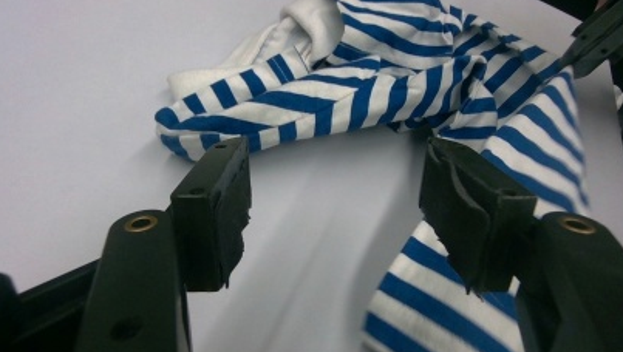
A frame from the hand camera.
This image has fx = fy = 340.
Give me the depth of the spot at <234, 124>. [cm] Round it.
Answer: 17 cm
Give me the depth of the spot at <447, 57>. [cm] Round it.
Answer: 24 cm
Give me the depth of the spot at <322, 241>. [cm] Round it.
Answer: 17 cm
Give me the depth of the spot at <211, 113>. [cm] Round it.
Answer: 18 cm
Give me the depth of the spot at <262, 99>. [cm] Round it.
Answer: 17 cm
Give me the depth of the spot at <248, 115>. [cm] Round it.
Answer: 17 cm
